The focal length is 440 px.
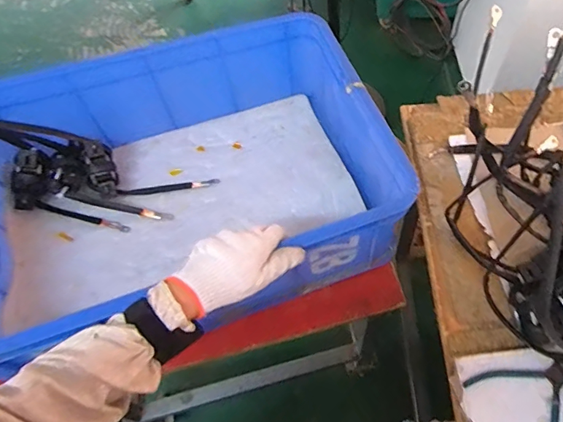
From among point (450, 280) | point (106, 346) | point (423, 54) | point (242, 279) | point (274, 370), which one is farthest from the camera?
point (423, 54)

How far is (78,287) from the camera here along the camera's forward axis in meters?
0.787

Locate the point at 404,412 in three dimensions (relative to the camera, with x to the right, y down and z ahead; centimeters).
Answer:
(33.4, 53.4, 115.6)

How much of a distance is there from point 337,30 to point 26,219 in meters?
1.150

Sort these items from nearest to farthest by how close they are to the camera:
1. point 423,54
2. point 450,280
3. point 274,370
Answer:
1. point 450,280
2. point 274,370
3. point 423,54

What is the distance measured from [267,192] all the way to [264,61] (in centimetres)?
25.3

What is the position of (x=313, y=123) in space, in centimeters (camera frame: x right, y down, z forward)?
(6.9, -17.9, 88.0)

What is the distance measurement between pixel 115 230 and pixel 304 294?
347 millimetres

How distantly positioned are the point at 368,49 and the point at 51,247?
1.902 metres

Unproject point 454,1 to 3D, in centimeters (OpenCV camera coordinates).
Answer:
(71.1, -86.1, 166.0)

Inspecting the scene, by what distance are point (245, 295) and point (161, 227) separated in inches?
13.99

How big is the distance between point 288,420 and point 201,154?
31.38 inches

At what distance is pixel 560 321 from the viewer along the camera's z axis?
51.9 cm

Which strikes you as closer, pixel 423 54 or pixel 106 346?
pixel 106 346

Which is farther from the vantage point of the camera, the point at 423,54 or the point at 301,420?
the point at 423,54

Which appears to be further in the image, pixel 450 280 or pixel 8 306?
pixel 8 306

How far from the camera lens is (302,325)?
0.690m

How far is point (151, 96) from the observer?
85.6cm

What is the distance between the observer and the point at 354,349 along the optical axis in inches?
45.26

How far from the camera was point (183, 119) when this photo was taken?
912 millimetres

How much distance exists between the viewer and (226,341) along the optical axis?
68.7 centimetres

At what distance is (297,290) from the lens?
2.311 feet

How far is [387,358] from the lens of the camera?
49.09 inches
